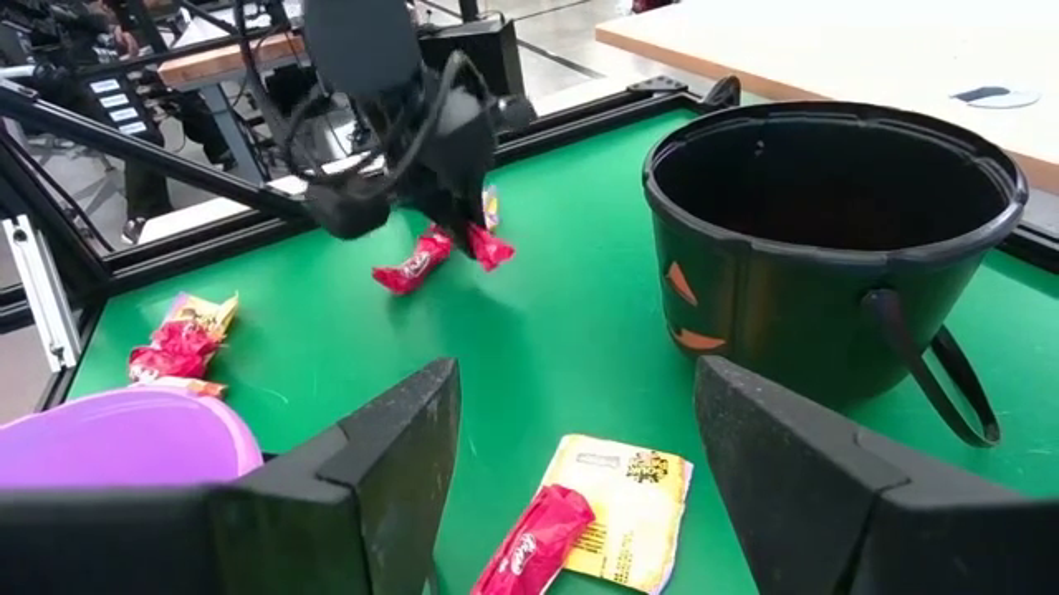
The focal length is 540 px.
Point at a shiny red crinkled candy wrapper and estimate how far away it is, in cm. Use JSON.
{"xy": [556, 518], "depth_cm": 27.1}
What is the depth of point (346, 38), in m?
0.294
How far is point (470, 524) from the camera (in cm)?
30.0
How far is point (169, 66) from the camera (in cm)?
162.8
